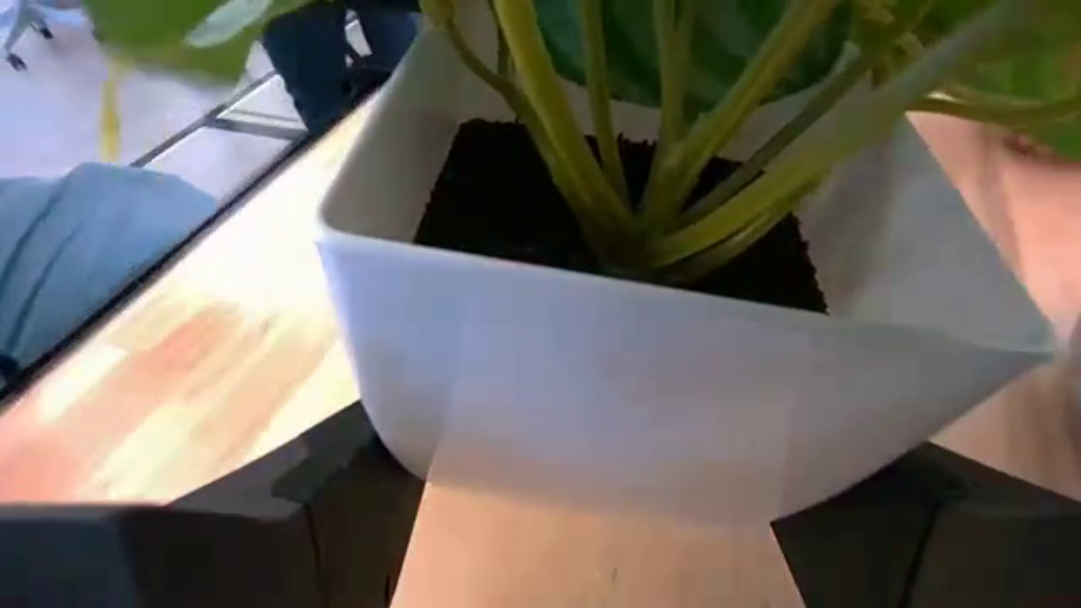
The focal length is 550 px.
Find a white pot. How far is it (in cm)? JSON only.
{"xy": [586, 390], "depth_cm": 6.0}
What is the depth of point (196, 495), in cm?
6.1
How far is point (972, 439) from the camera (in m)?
0.148
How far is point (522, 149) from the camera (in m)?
0.086
